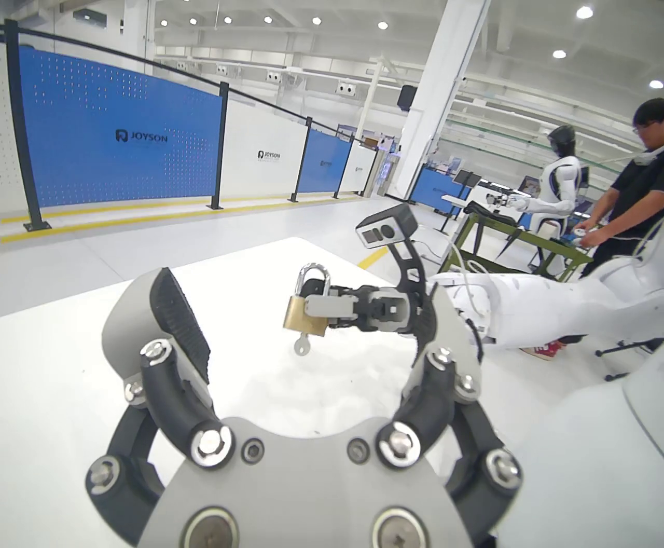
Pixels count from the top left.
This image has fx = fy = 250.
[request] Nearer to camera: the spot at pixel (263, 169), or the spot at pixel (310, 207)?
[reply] The spot at pixel (263, 169).
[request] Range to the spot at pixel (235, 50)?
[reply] About 5.54 m.
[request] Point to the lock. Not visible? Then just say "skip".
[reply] (304, 317)
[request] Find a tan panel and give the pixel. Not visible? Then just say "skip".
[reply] skip
